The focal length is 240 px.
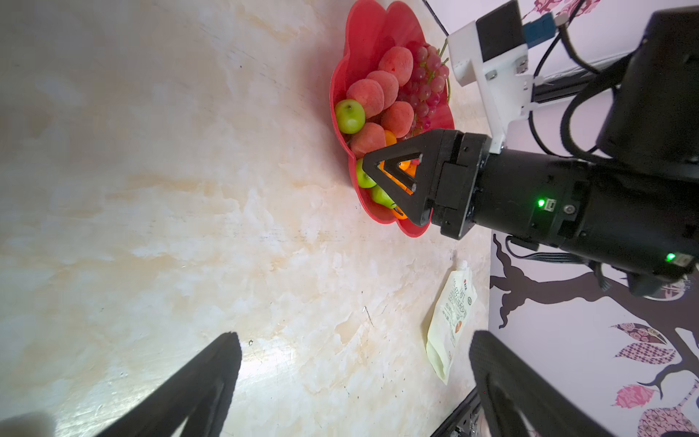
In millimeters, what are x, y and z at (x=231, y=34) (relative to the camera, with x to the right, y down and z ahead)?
(-98, -131, 195)

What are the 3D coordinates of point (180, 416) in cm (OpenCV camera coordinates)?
(-4.9, 5.6, 7.0)

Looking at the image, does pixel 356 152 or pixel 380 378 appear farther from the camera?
pixel 380 378

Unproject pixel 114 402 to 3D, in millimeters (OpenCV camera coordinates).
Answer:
(-144, 110, 147)

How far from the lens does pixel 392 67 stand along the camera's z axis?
11.60 inches

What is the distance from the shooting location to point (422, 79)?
1.054ft

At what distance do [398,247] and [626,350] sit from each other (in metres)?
0.621

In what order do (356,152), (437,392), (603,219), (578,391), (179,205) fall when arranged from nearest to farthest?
(603,219) < (179,205) < (356,152) < (437,392) < (578,391)

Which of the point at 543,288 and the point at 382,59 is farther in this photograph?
the point at 543,288

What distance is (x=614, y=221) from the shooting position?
134 mm

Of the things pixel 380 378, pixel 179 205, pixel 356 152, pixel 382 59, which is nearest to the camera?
pixel 179 205

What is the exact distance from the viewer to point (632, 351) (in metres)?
0.536

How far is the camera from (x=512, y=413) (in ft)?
0.249

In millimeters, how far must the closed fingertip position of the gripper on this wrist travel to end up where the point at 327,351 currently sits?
198

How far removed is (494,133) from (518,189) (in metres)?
0.039

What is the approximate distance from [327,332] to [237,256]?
0.130 m

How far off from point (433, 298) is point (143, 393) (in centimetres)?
40.1

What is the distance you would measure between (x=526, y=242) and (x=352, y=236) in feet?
0.568

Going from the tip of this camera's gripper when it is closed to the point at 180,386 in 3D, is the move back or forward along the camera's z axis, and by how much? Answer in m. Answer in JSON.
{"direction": "back", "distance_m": 0.024}

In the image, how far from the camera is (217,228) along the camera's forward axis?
188mm

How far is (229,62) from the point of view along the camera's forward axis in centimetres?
19.5

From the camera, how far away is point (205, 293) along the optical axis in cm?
18.2

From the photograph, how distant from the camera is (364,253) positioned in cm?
30.9

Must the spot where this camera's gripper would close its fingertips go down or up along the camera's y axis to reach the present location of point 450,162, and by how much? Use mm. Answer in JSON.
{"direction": "up", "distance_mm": 80}

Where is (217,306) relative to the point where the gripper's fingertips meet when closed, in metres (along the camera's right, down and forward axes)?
(-0.104, 0.020, 0.094)

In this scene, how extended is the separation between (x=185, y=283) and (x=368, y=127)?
0.688ft

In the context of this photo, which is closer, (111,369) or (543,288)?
(111,369)
